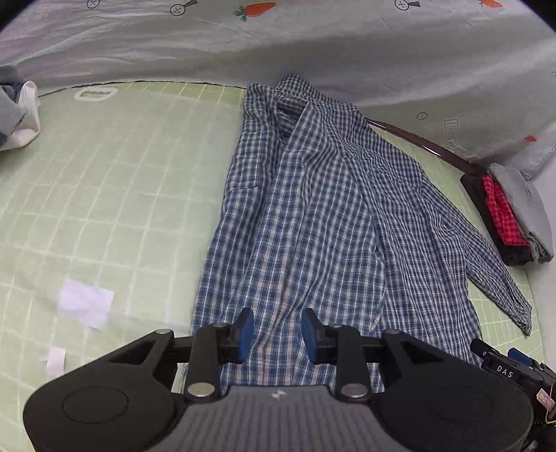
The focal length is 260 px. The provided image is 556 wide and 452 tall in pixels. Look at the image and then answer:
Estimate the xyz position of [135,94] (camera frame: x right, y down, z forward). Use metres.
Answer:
(-0.259, -0.290, 0.354)

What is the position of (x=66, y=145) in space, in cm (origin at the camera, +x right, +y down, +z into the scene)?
(-31.1, -16.0, 26.1)

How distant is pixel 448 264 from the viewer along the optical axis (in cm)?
34.9

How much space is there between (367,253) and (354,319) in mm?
76

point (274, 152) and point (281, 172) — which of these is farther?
point (274, 152)

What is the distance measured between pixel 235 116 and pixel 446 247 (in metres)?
0.407

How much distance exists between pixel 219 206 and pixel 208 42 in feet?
1.155

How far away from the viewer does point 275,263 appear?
23.2cm

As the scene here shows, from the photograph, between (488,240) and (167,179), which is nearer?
(167,179)

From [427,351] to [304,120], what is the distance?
1.067 ft

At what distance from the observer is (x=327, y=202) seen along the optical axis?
292 mm

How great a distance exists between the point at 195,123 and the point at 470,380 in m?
0.423

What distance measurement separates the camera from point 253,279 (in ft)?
0.739

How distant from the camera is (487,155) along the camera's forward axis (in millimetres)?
548

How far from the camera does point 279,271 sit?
8.91 inches

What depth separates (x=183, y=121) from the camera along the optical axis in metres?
0.347

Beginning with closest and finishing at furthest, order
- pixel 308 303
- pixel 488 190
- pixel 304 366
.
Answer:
1. pixel 304 366
2. pixel 308 303
3. pixel 488 190

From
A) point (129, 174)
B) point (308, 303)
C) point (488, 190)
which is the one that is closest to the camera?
point (308, 303)

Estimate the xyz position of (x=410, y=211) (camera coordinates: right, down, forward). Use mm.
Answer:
(217, -69, 382)

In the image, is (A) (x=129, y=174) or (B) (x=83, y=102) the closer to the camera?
(A) (x=129, y=174)

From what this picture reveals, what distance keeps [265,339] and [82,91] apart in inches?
21.68

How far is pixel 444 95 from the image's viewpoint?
41.6 cm

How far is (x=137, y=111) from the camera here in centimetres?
33.1
